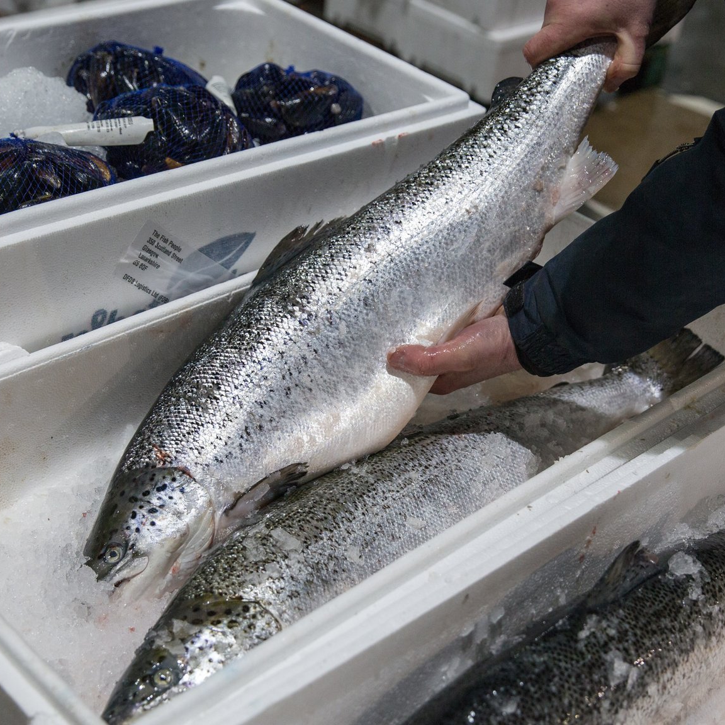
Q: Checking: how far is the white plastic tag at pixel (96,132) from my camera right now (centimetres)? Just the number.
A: 128
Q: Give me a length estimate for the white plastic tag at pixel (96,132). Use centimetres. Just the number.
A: 15
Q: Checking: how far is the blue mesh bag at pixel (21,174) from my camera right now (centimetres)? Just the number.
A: 116
